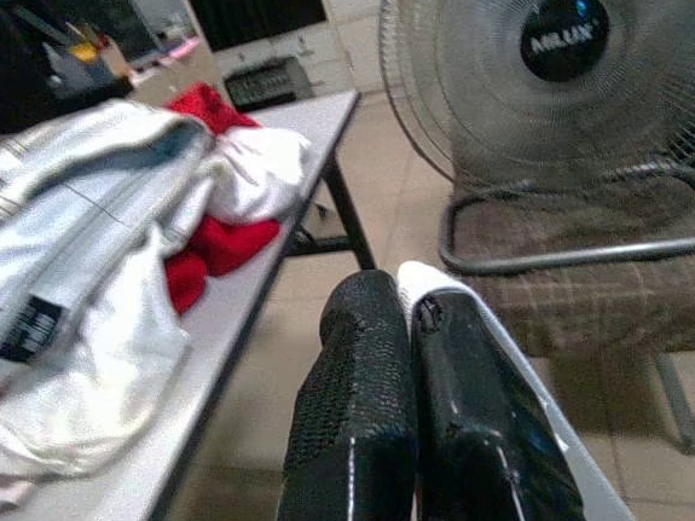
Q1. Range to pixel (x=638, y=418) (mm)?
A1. Looks like 923 mm.

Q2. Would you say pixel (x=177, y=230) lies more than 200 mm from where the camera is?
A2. yes

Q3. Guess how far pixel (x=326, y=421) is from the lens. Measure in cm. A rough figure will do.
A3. About 6 cm from the camera.

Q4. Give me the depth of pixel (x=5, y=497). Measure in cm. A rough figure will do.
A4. Roughly 29 cm from the viewpoint.

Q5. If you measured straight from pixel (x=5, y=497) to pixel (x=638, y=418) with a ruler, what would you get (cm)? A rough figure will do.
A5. Roughly 100 cm.

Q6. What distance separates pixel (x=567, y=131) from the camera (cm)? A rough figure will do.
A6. 65 cm or so.

